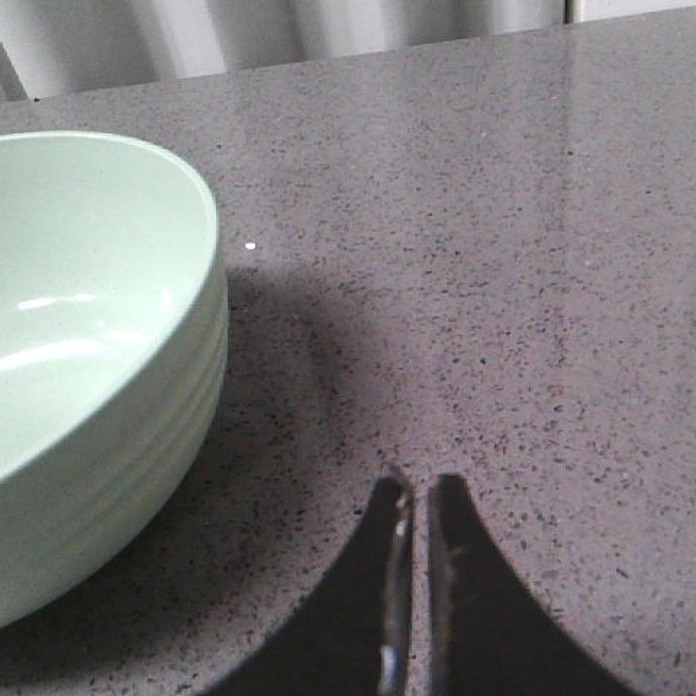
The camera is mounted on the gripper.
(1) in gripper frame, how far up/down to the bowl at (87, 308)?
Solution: 2.5 centimetres down
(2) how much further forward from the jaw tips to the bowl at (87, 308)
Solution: 19.0 centimetres
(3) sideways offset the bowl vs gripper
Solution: 13.6 centimetres left
